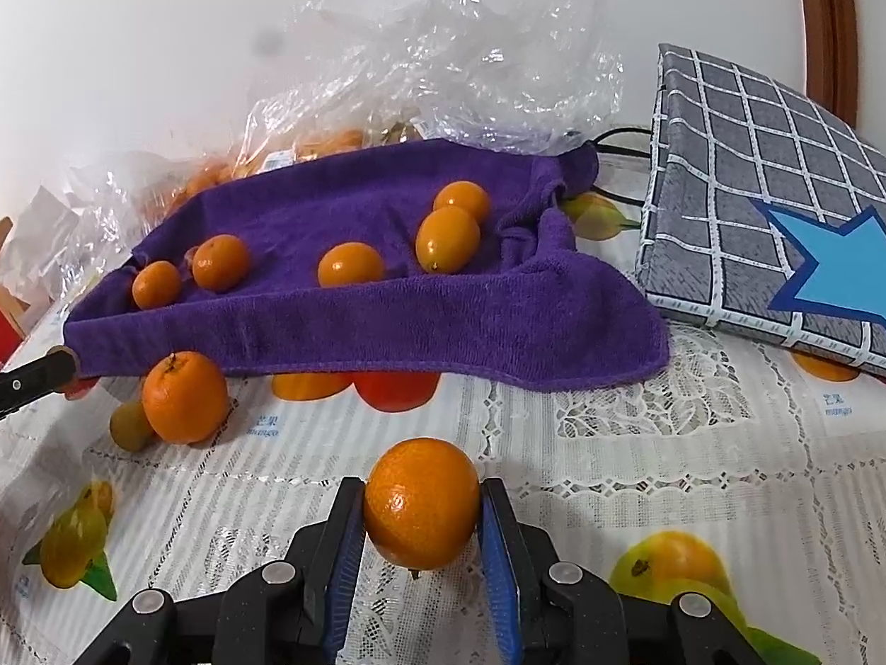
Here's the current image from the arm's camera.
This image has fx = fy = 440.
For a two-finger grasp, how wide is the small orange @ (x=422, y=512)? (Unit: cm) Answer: 3.0 centimeters.
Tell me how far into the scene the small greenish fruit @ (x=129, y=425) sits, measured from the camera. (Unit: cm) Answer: 18.0 centimeters.
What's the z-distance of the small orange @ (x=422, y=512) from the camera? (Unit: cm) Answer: 10.2 centimeters.
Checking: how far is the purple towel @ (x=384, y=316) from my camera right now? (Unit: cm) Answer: 17.5 centimeters.
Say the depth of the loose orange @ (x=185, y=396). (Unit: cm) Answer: 16.7 centimeters.
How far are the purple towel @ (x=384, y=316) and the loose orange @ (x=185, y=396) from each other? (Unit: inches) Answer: 3.6 inches.
